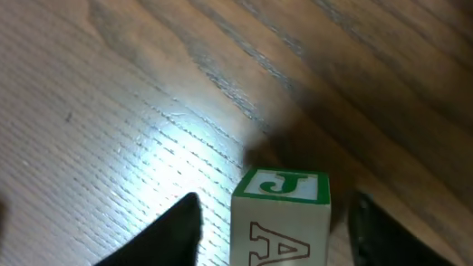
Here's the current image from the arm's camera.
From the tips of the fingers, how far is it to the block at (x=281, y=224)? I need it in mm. 16 mm
